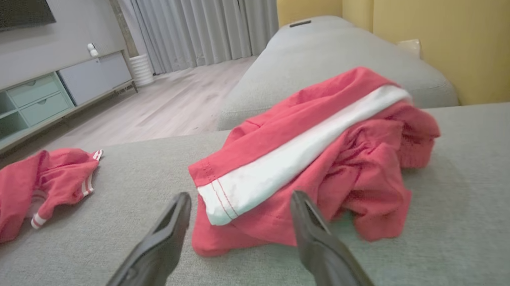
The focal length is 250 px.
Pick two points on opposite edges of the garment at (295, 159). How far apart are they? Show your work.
Physical size ≈ 19.8 cm
Edges: (189, 170), (432, 147)
Size in the image = √((432 − 189)² + (170 − 147)²) = 244 px
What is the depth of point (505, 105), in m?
0.309
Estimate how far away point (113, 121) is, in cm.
210.2
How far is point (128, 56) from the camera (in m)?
2.821
